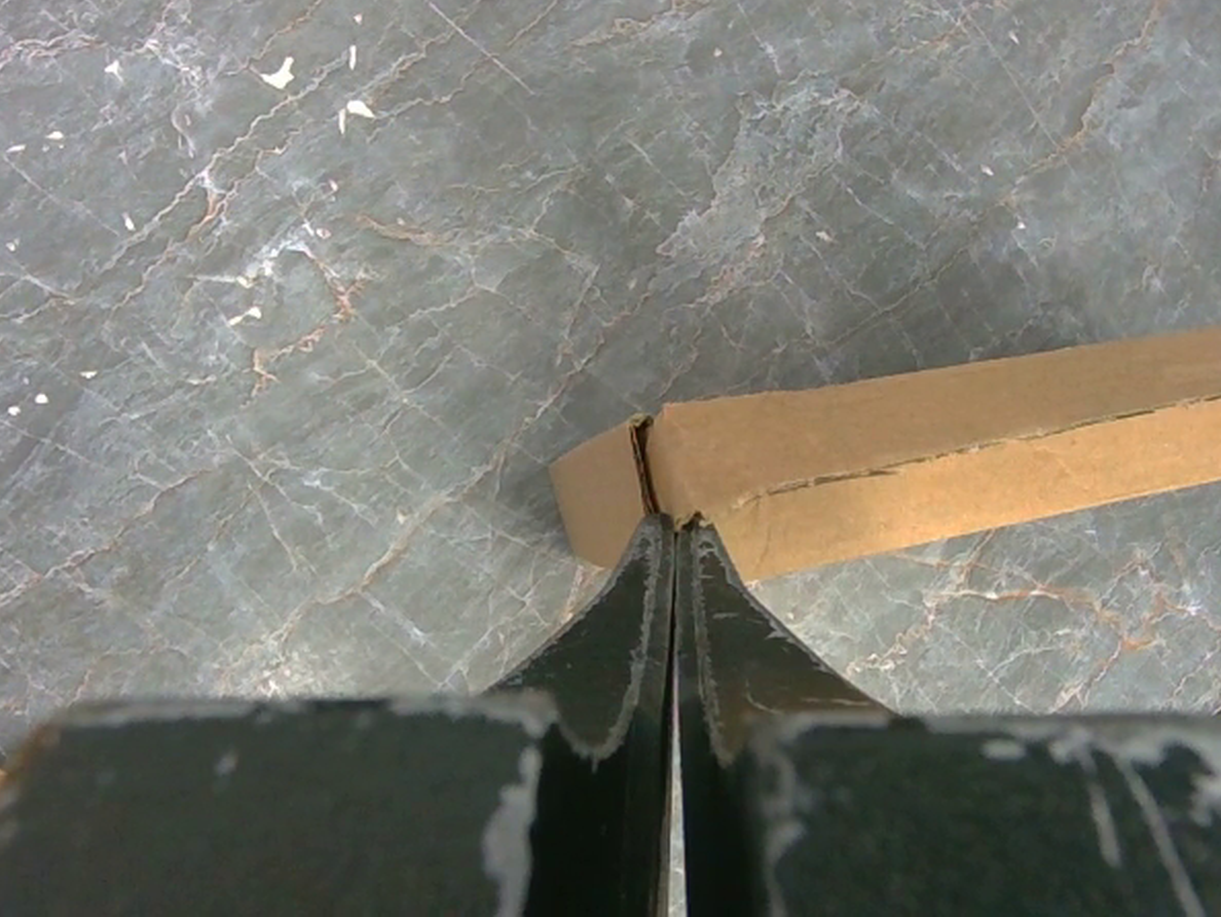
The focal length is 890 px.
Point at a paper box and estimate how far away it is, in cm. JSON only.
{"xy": [1078, 434], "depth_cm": 16.3}
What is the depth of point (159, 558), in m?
0.249
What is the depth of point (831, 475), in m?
0.148
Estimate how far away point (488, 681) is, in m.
0.267
